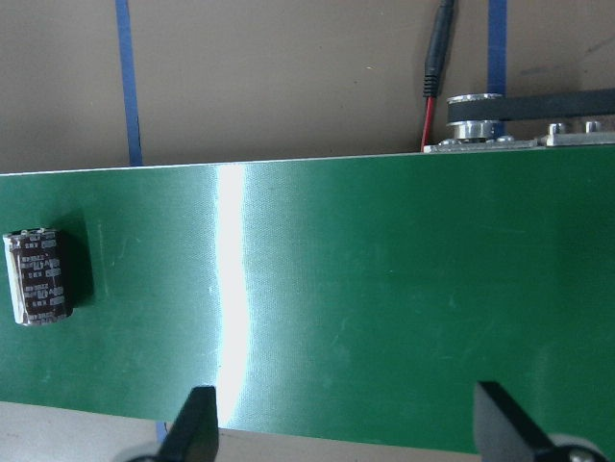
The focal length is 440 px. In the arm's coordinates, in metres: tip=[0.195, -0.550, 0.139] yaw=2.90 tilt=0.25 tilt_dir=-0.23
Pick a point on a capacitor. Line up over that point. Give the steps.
Capacitor: pixel (31, 249)
Where the gripper would land: (369, 330)
Gap right in the picture ≈ -0.190 m
Gap up in the picture ≈ 0.043 m
Picture right, in the arm's axes = (cos(yaw), sin(yaw)) = (cos(2.90), sin(2.90)) = (-0.971, 0.239)
Picture up, in the arm's axes = (-sin(yaw), cos(yaw)) = (-0.239, -0.971)
Move = gap right × picture right + gap up × picture up = -0.190 × (-0.971, 0.239) + 0.043 × (-0.239, -0.971) = (0.174, -0.087) m
Goal = tip + move = (0.195, -0.550) + (0.174, -0.087) = (0.369, -0.637) m
Length of the move = √(0.174² + (-0.087)²) = 0.195 m
Already lined up (within 0.02 m)? 0.195 ≥ 0.02, so no
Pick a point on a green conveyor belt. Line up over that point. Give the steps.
Green conveyor belt: pixel (344, 294)
Where the gripper would land: (369, 330)
Gap right in the picture ≈ -0.013 m
Gap up in the picture ≈ 0.019 m
Picture right, in the arm's axes = (cos(yaw), sin(yaw)) = (cos(2.90), sin(2.90)) = (-0.971, 0.239)
Picture up, in the arm's axes = (-sin(yaw), cos(yaw)) = (-0.239, -0.971)
Move = gap right × picture right + gap up × picture up = -0.013 × (-0.971, 0.239) + 0.019 × (-0.239, -0.971) = (0.008, -0.022) m
Goal = tip + move = (0.195, -0.550) + (0.008, -0.022) = (0.203, -0.572) m
Length of the move = √(0.008² + (-0.022)²) = 0.023 m
Already lined up (within 0.02 m)? 0.023 ≥ 0.02, so no
